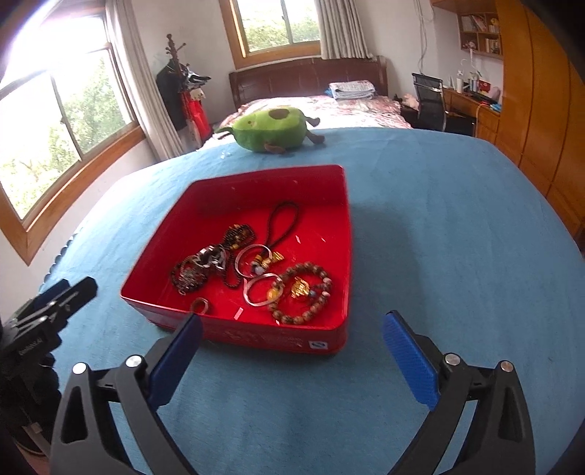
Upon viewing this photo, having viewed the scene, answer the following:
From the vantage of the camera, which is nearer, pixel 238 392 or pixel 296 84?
pixel 238 392

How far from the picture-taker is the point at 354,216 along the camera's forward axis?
0.31 metres

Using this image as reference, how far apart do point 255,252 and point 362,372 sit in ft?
0.64

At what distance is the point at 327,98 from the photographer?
1855 millimetres

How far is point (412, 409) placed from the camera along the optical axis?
0.14 m

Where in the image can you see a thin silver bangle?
(261, 288)

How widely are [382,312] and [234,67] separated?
9.505 feet

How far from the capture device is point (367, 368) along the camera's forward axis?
0.579 feet

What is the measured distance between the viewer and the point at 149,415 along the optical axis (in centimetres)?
3.9

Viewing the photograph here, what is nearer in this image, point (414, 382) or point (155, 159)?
point (414, 382)

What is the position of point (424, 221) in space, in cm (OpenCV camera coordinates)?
(18.8, -3.9, 27.8)

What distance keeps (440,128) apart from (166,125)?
246.1cm

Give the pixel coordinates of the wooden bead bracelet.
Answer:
(310, 310)

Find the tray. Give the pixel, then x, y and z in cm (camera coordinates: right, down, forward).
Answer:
[256,182], at (-5.5, -10.0, 32.8)

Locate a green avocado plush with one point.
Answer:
[270,128]

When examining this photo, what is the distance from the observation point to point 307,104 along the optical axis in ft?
6.03

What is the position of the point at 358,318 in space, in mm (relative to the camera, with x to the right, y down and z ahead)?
(67, 70, 212)

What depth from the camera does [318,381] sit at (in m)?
0.18

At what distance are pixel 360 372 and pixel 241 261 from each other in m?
0.20

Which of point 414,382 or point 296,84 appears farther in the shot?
point 296,84

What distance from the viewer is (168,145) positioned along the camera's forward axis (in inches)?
65.07
